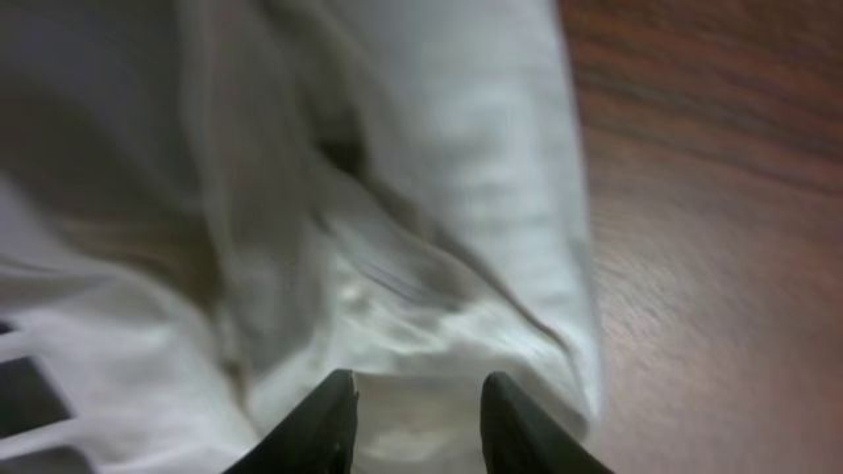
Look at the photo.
[request] How far is the white cloth at x=405, y=270 displaced sideways from the gripper fingers?
[reply] That's 0.4 cm to the left.
[request] Along the line the hand is pointing, how far ahead of the fingertips does the white cloth at x=405, y=270 lie?
[reply] Looks like 5.5 cm.
